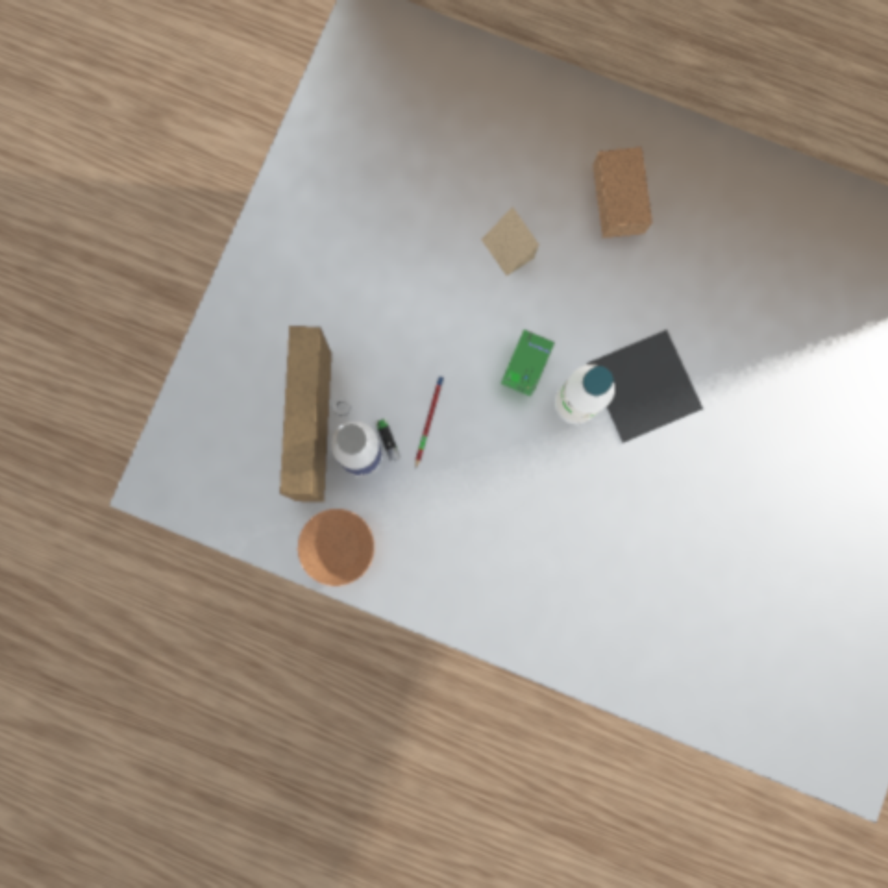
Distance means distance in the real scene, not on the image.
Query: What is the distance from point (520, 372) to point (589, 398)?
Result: 107 millimeters
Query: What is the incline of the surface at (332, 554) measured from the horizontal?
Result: 1 degree
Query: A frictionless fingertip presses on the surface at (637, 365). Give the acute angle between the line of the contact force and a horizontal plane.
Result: 90 degrees
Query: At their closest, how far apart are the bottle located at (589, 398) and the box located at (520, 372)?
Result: 27 millimeters
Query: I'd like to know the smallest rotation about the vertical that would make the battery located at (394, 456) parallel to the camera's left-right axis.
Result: 69 degrees
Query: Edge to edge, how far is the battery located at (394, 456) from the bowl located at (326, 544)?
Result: 78 millimeters
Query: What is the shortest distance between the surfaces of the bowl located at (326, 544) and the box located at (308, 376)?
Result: 12 millimeters
